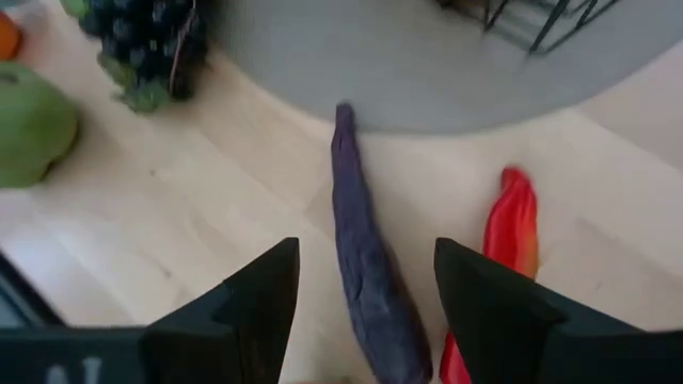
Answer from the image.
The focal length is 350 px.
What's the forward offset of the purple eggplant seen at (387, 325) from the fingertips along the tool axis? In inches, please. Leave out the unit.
1.9
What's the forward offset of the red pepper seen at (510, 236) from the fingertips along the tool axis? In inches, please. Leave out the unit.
2.2
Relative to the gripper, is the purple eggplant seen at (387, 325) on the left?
No.
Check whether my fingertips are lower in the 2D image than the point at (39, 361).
No.
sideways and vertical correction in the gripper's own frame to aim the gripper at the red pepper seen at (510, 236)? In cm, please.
7.3 right / 2.4 down
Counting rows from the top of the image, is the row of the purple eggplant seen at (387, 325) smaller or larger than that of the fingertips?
Larger.
